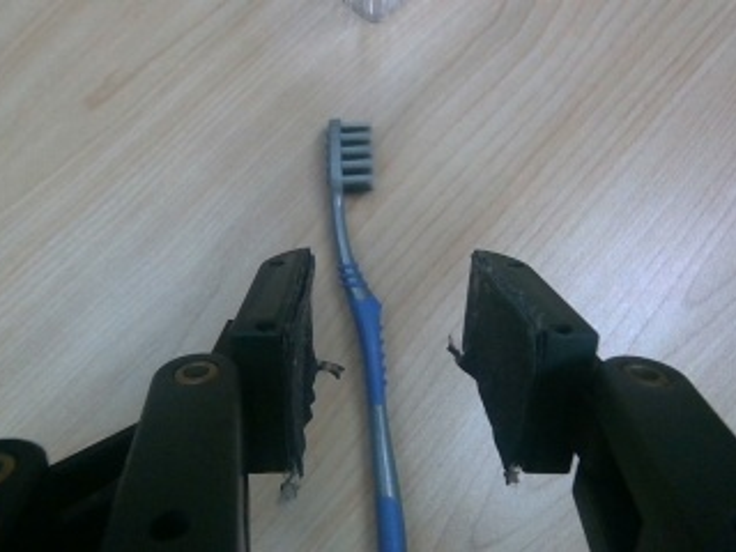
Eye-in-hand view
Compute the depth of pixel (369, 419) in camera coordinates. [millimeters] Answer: 179
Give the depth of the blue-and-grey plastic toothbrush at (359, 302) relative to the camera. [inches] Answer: 7
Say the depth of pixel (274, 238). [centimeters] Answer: 19
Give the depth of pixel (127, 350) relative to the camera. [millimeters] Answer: 183
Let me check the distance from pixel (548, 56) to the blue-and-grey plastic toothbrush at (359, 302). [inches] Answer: 5
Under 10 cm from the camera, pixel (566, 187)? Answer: no
